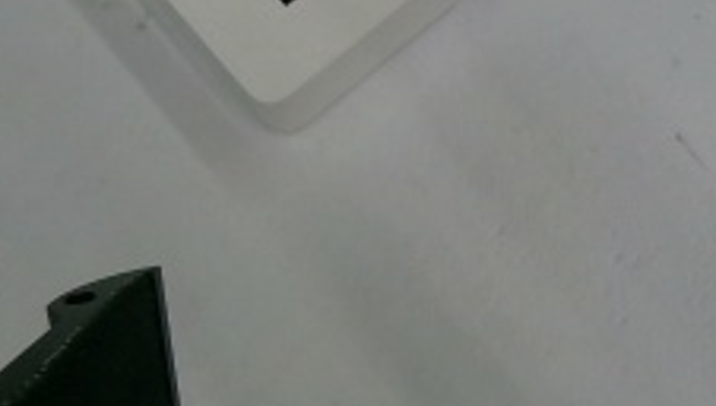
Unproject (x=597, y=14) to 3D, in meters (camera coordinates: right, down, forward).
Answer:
(0.084, -0.066, 0.240)

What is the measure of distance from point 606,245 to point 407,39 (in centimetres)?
9.7

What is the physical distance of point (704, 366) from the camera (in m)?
0.213

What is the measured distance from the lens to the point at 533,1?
24.3 centimetres

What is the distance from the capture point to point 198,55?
0.813 feet

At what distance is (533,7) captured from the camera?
0.796ft

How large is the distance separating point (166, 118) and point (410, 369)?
0.119m

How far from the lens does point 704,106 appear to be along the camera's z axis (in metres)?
0.230

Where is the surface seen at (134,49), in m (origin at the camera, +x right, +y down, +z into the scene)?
(-0.077, -0.053, 0.250)

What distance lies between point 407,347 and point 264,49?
0.339 ft

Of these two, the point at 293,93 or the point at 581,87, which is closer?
the point at 293,93

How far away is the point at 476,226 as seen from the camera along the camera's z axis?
228 mm

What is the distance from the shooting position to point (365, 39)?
21.8 centimetres

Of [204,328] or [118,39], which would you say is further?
[118,39]

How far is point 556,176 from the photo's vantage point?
23.0 cm

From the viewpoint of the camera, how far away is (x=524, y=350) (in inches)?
8.61

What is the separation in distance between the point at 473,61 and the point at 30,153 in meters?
0.154

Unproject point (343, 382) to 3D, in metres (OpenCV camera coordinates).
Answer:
(-0.004, 0.058, 0.221)

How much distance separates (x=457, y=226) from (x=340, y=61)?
65 millimetres

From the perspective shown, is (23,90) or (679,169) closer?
(679,169)
